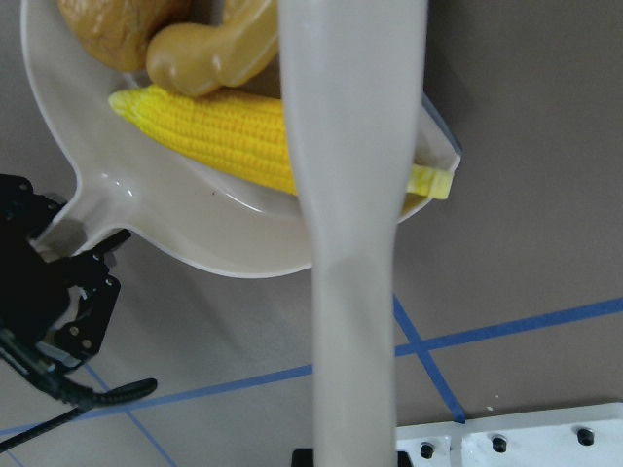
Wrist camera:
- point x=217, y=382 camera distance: 45.5 centimetres
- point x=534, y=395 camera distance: 32.7 centimetres
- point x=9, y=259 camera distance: 24.7 centimetres
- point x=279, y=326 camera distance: 38.4 centimetres
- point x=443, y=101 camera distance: 24.9 centimetres
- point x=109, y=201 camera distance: 28.9 centimetres
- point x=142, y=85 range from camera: 29.3 centimetres
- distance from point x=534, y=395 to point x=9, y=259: 35.4 centimetres
